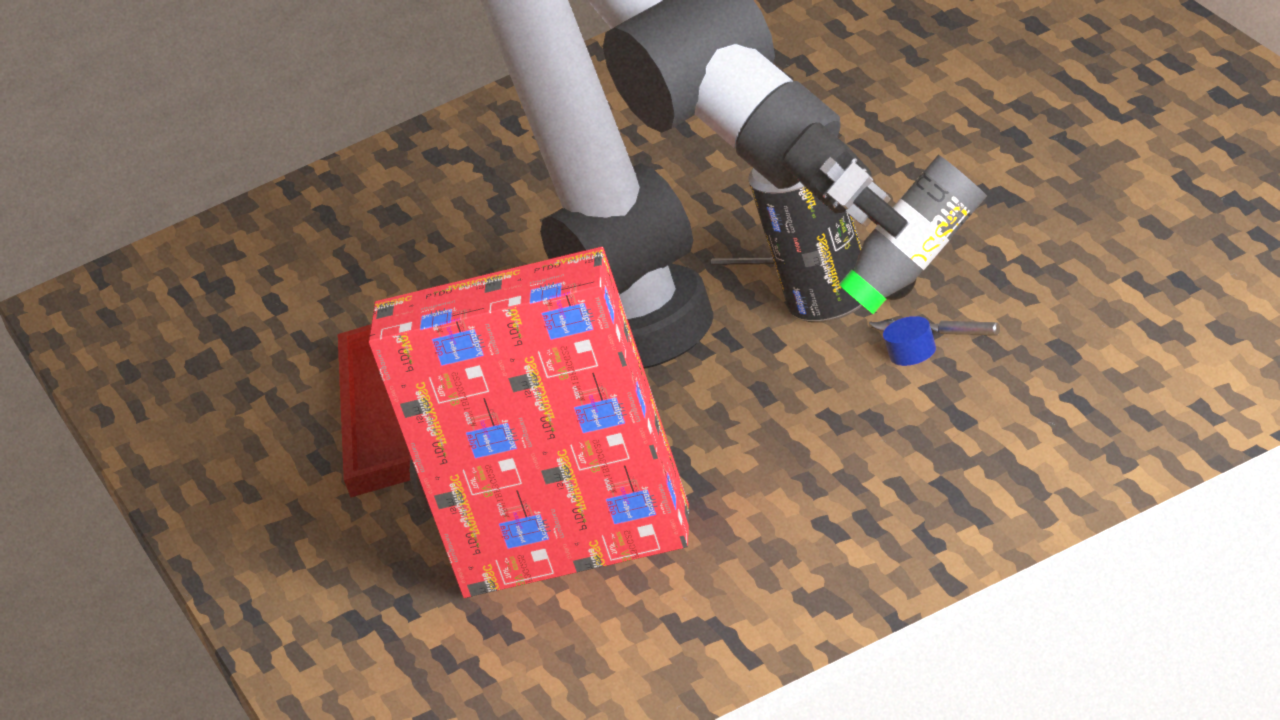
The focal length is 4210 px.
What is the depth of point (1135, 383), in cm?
295.4
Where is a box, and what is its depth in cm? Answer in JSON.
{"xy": [531, 422], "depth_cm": 288.6}
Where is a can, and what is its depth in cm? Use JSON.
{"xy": [808, 249], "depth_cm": 310.8}
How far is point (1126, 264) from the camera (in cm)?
309.3
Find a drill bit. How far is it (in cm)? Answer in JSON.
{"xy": [952, 327], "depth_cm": 307.2}
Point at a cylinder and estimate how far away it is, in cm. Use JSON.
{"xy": [909, 341], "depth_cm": 304.9}
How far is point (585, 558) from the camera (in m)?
2.943
